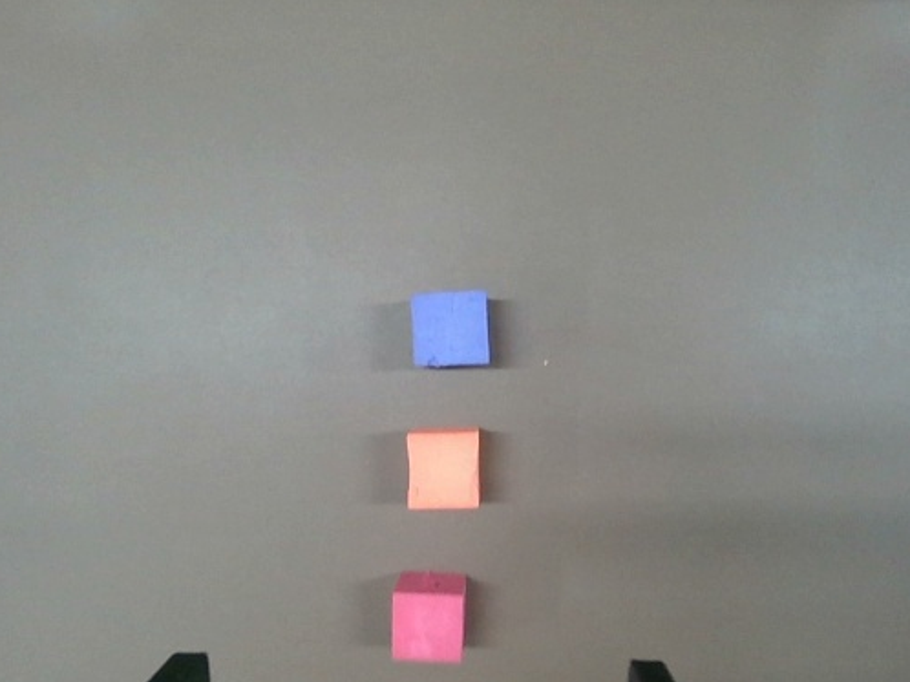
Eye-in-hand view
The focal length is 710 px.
how far and which way, in camera directions (left/right, up/down, forward/back), is the block at (428, 596) from the small matte orange foam cube at (444, 456)?
a. left by 1.4 cm, down by 11.9 cm, forward by 1.6 cm
b. left by 1.4 cm, up by 11.9 cm, forward by 1.6 cm
Answer:
a. left by 1.4 cm, down by 11.9 cm, forward by 1.6 cm
is a 10 cm opening between the fingers too small for the block at (428, 596)?
a. No
b. Yes
Answer:
a. No
Can you tell me if the small matte orange foam cube at (444, 456) is too wide for a gripper that opens to 2 cm?
a. No
b. Yes
Answer:
b. Yes
